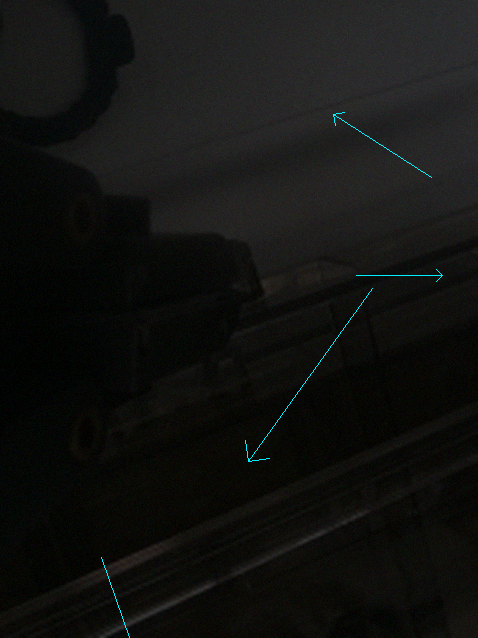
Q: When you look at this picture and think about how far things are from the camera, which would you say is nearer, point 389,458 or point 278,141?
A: Point 389,458.
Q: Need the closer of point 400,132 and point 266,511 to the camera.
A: Point 266,511.
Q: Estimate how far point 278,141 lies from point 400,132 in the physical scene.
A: 4.5 centimetres.
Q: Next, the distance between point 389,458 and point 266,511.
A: 2.3 centimetres.
